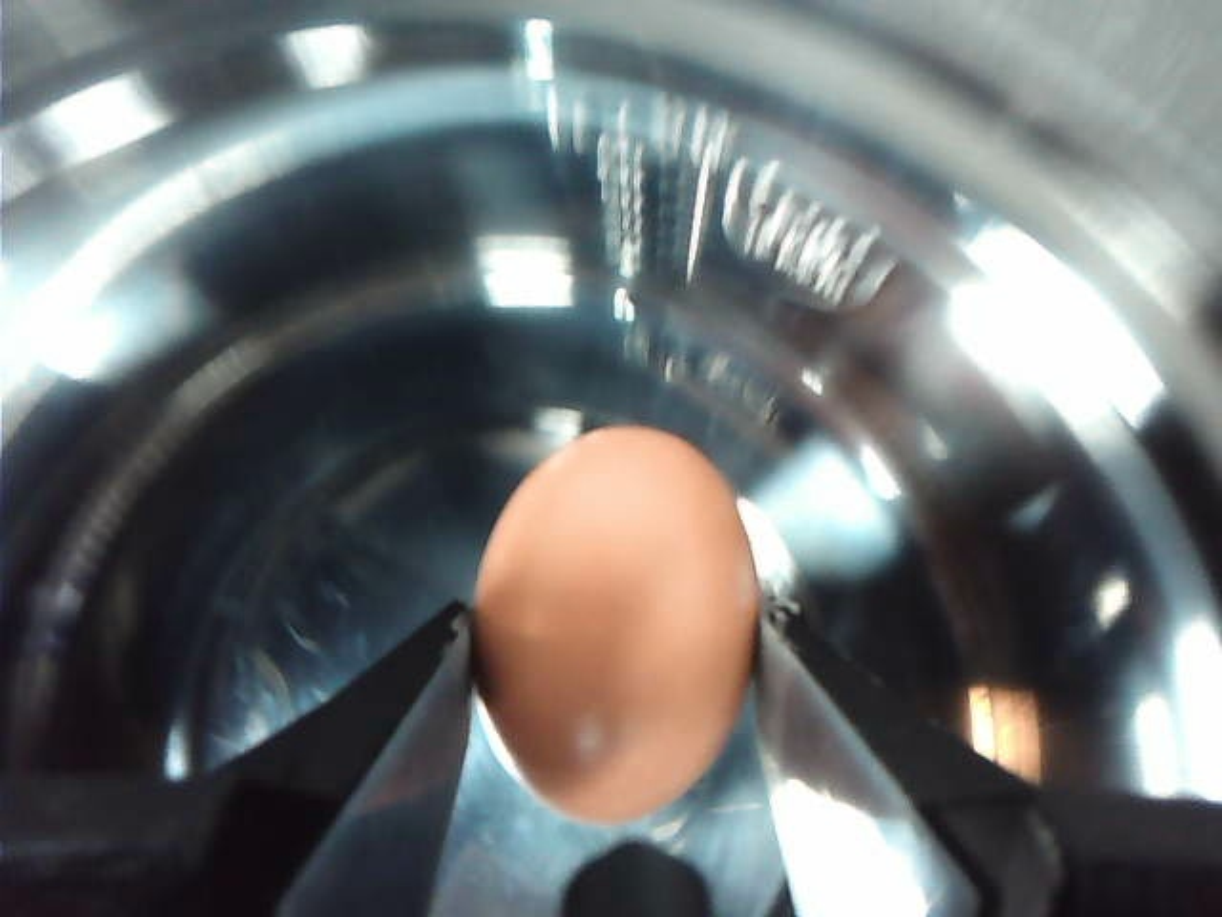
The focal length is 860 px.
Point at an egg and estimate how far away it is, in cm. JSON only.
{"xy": [617, 591], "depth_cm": 11.4}
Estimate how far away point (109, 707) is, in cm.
17.1
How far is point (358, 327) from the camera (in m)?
0.178
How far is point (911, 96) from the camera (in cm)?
14.9
